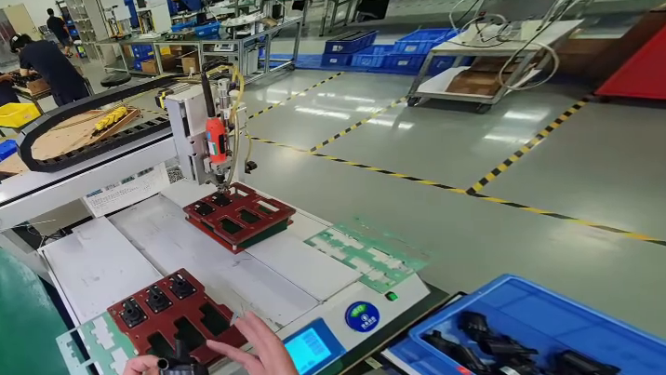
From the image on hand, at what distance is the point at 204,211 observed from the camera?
30.03 inches

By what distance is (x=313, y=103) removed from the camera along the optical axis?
8.60 m

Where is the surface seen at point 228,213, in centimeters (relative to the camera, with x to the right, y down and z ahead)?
(-21.5, 8.6, 77.5)

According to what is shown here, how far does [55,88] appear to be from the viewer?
81.55 inches

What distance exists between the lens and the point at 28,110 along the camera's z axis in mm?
1819

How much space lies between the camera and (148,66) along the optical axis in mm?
4274

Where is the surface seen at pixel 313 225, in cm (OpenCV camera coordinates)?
(-3.4, 13.7, 95.1)

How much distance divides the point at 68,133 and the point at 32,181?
164.7 centimetres

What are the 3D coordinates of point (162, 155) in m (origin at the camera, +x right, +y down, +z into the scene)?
(-0.416, -0.133, 0.791)

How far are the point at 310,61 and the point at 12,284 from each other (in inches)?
199.04

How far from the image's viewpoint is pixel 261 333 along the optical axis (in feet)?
1.12

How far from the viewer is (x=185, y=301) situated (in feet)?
1.78

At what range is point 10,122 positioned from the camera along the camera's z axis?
1.71 meters

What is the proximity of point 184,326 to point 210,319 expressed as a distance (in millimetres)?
50

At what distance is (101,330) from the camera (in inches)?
20.47

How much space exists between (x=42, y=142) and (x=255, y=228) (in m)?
1.94
